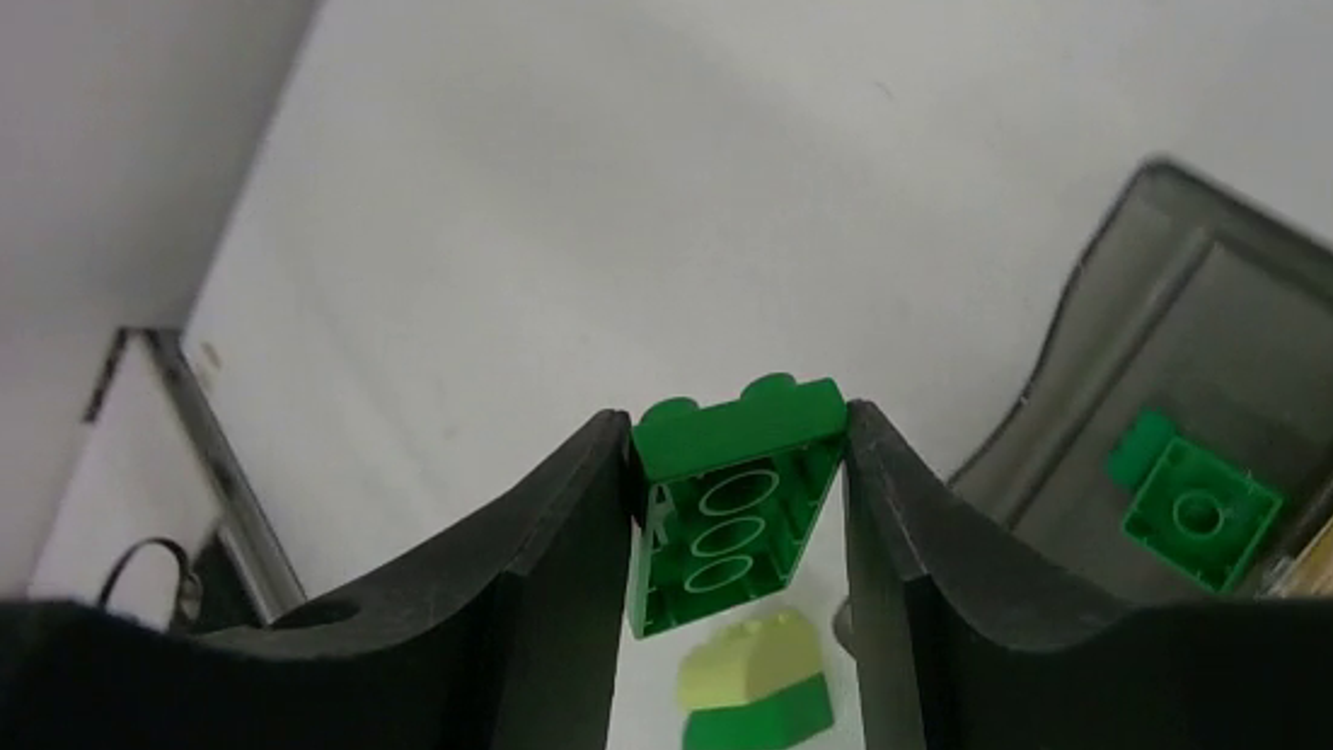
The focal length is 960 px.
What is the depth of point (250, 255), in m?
0.630
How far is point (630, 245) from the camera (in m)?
0.425
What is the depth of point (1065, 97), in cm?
31.4
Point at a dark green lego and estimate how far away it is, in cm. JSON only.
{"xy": [739, 475], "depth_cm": 14.1}
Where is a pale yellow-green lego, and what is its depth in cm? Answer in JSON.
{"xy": [760, 656], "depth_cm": 32.7}
